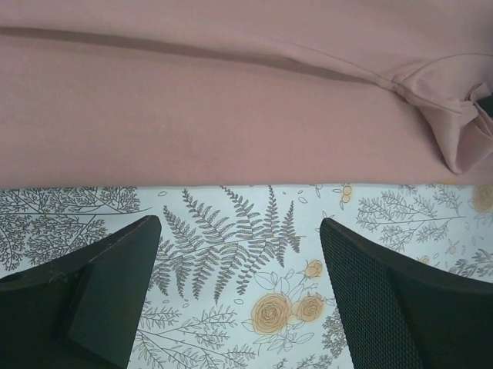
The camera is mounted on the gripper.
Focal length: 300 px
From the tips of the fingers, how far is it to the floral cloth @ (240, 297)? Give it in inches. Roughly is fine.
about 5in
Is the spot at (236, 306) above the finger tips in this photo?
no
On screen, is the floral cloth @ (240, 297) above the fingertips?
no
